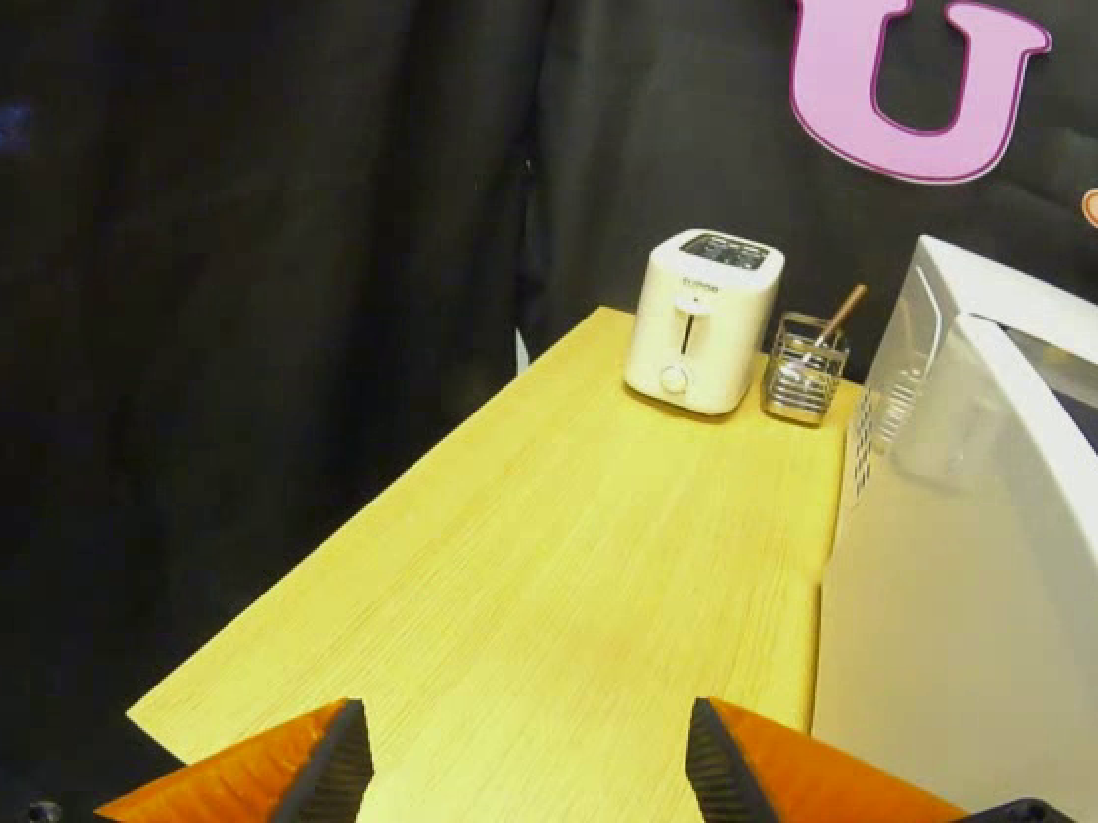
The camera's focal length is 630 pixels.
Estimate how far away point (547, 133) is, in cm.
74.9
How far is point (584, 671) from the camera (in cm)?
34.9
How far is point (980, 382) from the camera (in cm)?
24.9
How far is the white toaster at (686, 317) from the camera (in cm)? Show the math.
Physical size ≈ 12.6 cm
Edge pixels: (637, 304), (761, 338)
Apparent size = √((761 − 637)² + (338 − 304)²) = 129 px
Distance = focal length × physical size ÷ apparent size = 630 × 12.6 ÷ 129 = 61.5 cm
